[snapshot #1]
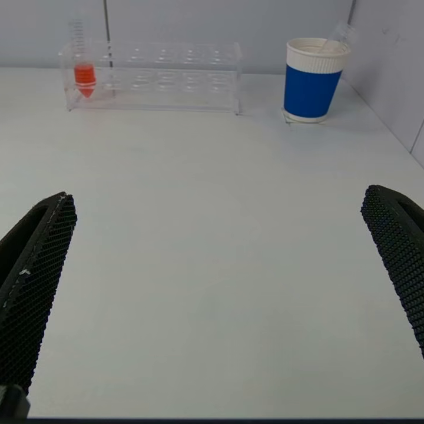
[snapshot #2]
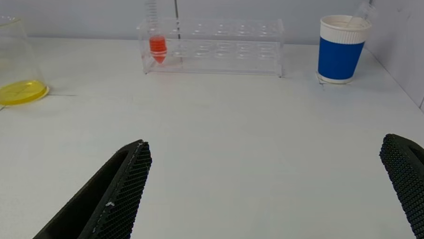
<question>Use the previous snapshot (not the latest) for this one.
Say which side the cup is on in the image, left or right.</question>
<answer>right</answer>
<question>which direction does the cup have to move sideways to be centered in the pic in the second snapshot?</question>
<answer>left</answer>
